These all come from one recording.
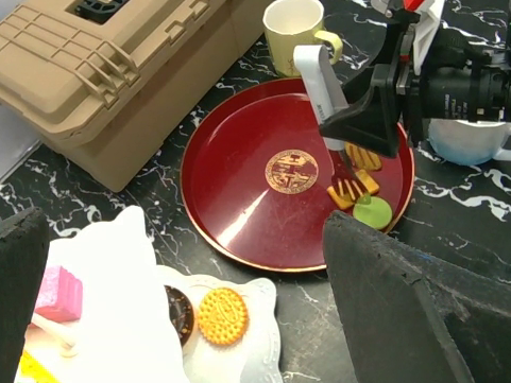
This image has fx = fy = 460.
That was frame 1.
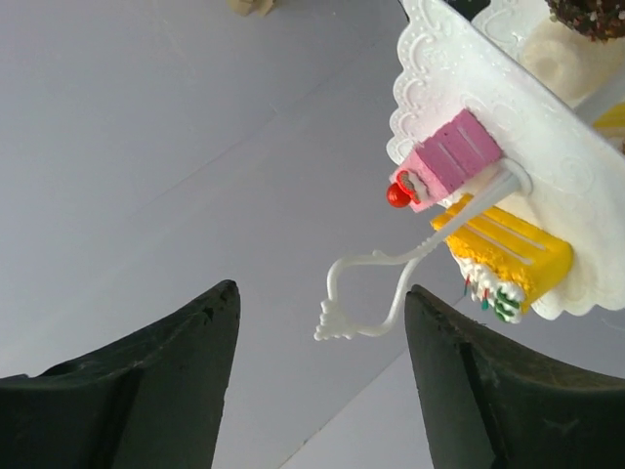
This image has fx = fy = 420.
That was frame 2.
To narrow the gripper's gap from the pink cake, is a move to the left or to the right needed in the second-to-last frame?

Left.

